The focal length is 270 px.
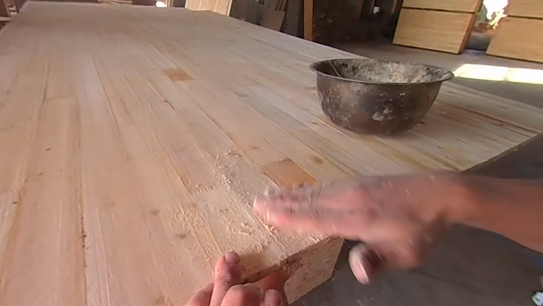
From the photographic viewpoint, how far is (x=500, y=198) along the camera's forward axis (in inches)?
9.95

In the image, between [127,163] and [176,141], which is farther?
[176,141]

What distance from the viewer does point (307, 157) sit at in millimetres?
406

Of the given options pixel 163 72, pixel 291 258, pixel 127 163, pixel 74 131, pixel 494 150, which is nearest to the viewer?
pixel 291 258

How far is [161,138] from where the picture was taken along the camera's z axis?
0.414 metres

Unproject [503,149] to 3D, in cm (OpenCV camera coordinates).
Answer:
(44.3, -0.8, 52.1)

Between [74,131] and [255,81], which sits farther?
[255,81]

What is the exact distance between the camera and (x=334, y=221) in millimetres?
263

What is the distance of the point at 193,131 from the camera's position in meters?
0.448

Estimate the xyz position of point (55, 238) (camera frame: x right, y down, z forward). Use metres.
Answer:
(-0.189, 0.075, 0.239)

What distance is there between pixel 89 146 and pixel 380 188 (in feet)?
1.246

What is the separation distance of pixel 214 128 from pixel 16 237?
28.7 centimetres

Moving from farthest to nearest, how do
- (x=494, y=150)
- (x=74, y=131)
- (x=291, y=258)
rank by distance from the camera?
(x=494, y=150)
(x=74, y=131)
(x=291, y=258)

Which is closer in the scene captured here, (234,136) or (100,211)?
(100,211)

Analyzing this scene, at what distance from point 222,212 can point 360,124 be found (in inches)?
11.15

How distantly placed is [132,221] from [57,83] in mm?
508

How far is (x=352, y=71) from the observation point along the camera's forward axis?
609 mm

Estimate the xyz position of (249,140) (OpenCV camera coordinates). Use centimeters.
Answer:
(-3.5, -2.0, 43.8)

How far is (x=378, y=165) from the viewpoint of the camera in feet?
1.341

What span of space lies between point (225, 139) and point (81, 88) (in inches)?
15.06

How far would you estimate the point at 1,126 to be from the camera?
0.395 m

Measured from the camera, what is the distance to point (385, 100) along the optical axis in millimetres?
415

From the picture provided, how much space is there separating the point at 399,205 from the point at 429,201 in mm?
28
